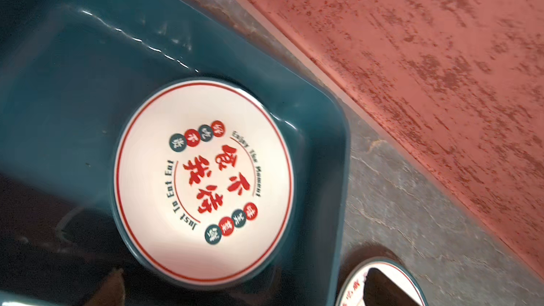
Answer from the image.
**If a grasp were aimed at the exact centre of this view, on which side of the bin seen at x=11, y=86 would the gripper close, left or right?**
right

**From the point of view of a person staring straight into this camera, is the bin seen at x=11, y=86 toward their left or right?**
right

